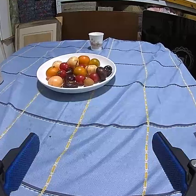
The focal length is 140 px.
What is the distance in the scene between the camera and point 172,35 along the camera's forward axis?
1.190 metres

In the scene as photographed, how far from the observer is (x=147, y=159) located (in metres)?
0.228

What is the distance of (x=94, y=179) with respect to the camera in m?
0.201

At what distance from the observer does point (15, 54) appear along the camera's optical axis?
2.168 ft

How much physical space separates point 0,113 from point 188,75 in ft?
2.080

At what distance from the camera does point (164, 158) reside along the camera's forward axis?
0.084 meters

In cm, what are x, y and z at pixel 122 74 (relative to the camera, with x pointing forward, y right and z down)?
(47.7, 8.6, -8.1)

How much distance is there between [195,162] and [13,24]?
2.006 m

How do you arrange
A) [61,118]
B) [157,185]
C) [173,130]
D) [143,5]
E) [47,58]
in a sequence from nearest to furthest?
[157,185] → [173,130] → [61,118] → [47,58] → [143,5]

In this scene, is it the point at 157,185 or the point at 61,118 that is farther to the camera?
the point at 61,118

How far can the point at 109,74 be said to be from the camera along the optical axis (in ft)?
1.447

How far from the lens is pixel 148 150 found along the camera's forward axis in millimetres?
242

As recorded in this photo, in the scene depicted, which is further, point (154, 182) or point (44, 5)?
point (44, 5)

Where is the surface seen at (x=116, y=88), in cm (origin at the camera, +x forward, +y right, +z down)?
(40.7, 5.3, -2.6)

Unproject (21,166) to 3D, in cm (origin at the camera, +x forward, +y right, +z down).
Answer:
(7.5, -5.0, 4.5)

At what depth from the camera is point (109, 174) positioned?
8.21 inches

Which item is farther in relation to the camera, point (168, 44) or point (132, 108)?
point (168, 44)

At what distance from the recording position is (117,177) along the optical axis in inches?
8.00

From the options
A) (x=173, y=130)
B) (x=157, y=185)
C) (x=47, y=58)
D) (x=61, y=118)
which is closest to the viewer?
(x=157, y=185)

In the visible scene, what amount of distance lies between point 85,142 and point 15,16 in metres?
1.908

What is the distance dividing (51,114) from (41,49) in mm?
538

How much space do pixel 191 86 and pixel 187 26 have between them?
115.8cm

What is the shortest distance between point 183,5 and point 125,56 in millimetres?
1149
